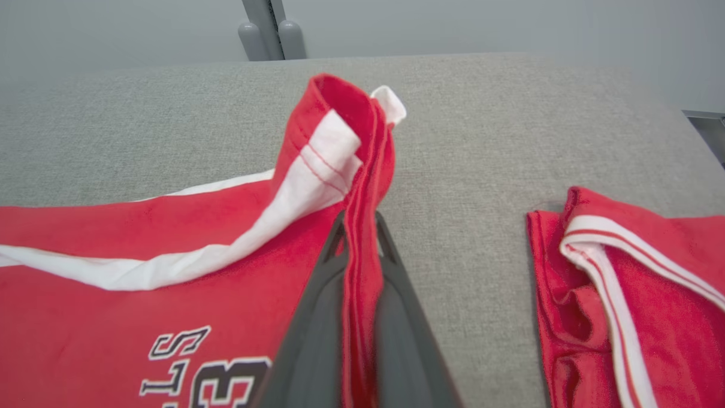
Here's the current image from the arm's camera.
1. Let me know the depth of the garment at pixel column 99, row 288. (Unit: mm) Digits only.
134
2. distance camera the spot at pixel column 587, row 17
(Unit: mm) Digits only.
468
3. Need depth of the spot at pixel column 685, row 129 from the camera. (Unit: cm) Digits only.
22.5
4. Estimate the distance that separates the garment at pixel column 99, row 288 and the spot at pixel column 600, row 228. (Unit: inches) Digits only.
9.7
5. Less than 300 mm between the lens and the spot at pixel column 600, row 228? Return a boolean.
true
